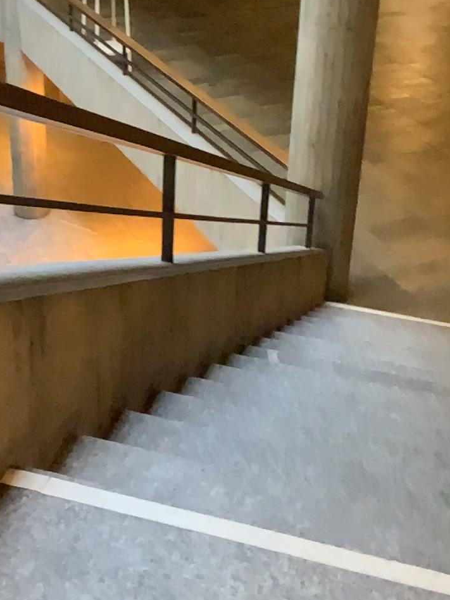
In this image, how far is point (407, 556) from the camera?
2007mm

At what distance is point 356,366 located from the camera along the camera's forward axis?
420 centimetres

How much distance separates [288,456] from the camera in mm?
2679

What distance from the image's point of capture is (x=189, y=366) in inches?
137

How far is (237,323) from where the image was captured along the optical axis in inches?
161

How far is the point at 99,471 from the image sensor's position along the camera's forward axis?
2.37m

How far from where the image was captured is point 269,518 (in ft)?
7.08
